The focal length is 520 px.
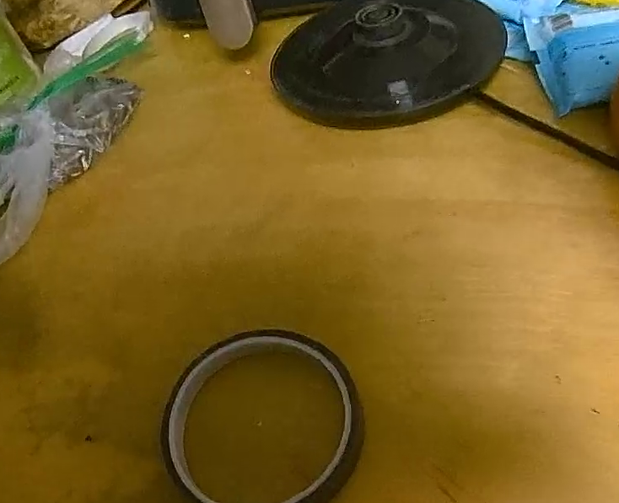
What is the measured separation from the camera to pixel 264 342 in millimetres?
204

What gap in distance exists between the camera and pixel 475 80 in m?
0.260

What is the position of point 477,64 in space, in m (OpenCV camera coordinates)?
(0.088, -0.107, 0.265)

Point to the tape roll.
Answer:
(264, 429)

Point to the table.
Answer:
(513, 334)

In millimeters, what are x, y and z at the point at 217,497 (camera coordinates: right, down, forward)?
(-35, 89, 175)

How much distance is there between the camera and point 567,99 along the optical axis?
24.4cm

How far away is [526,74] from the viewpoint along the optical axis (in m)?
0.271

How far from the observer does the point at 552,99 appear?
0.253m

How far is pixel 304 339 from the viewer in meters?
0.200

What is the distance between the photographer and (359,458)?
17.3 centimetres

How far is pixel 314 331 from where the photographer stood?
0.208 m
